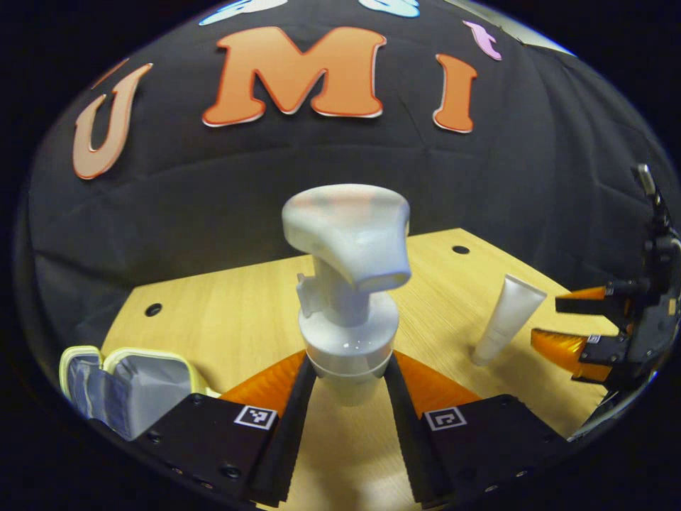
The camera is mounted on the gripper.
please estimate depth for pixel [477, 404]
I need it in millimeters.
59
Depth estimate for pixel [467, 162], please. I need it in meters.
0.468
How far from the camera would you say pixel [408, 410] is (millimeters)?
71
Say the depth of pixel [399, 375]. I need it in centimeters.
10.6
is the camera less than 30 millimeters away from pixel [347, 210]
no
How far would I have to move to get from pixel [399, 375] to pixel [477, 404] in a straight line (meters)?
0.052
